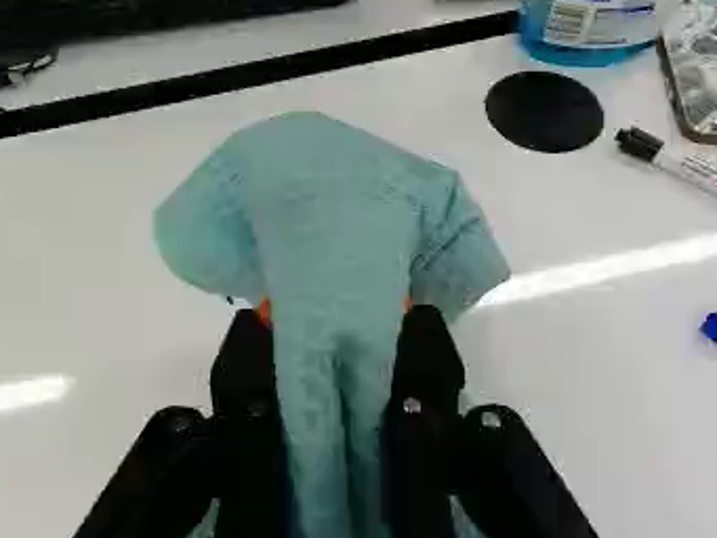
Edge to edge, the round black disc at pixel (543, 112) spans 9cm.
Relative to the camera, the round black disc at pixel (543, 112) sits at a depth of 39cm.
